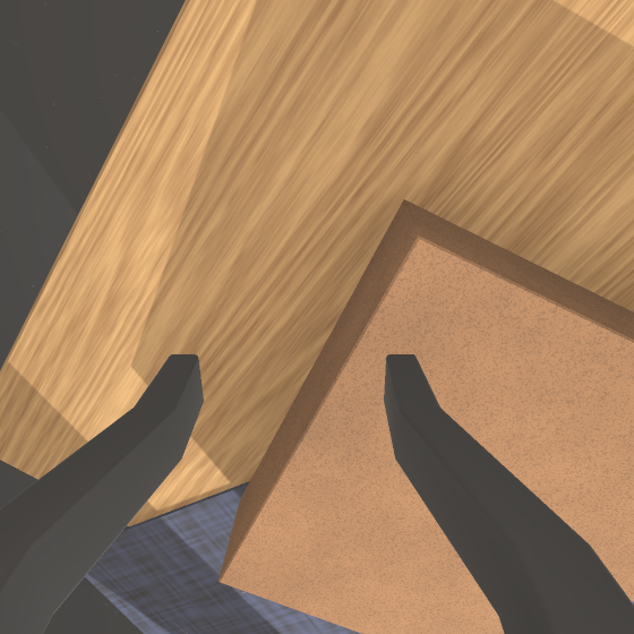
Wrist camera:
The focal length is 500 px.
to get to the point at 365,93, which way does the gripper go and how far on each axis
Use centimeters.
right by 2.7; up by 8.7; forward by 7.5

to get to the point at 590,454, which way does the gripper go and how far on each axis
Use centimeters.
right by 11.7; down by 4.3; forward by 1.5

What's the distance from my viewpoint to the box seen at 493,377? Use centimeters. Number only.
18.7

